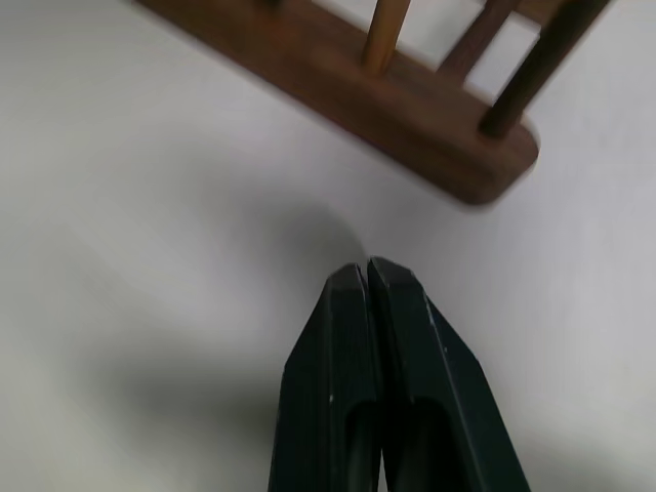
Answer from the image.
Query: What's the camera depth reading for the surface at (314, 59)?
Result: 114 mm
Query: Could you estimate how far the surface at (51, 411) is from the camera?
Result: 82 mm
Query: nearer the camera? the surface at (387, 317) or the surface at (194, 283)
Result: the surface at (387, 317)
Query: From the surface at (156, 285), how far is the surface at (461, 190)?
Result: 87 mm
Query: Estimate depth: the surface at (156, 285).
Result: 96 mm
